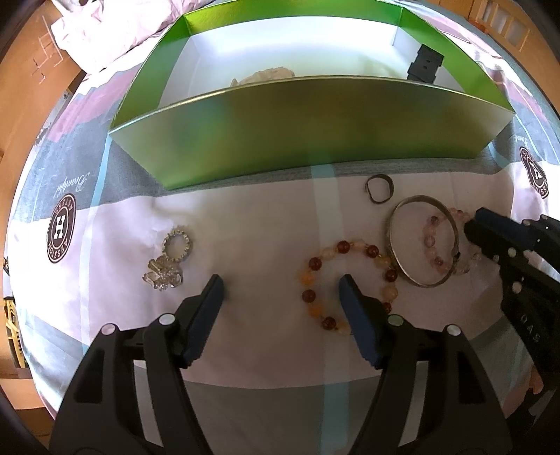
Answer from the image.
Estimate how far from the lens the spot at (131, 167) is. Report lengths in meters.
0.155 m.
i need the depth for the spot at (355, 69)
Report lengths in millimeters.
175 mm.
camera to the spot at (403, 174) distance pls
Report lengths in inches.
5.3 in.
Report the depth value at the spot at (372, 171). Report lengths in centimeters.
13.7 cm.
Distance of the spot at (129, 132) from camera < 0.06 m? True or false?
False.
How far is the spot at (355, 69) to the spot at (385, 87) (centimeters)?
14.5 cm.
